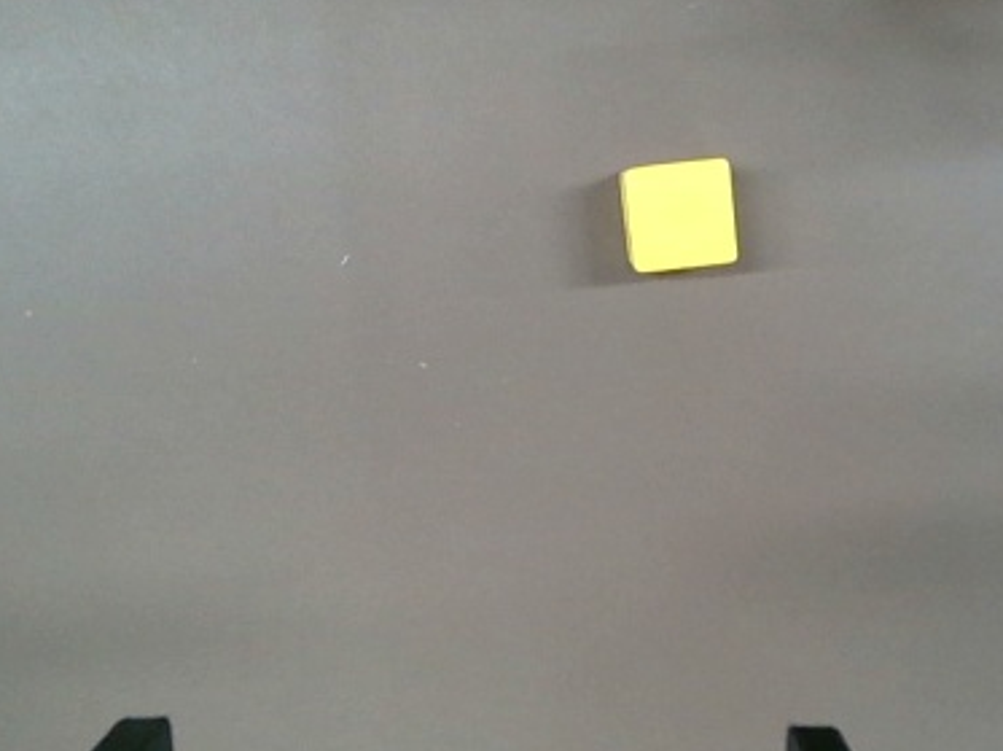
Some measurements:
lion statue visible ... No.
